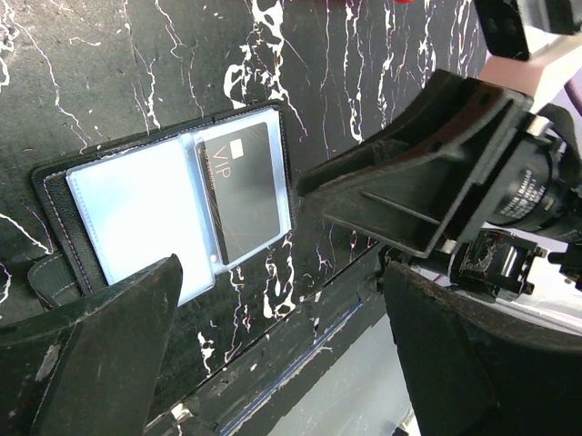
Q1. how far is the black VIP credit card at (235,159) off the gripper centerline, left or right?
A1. 3.0 centimeters to the left

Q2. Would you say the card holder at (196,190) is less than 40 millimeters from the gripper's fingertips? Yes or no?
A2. no

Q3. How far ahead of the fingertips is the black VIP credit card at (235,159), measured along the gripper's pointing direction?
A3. 9.0 centimeters

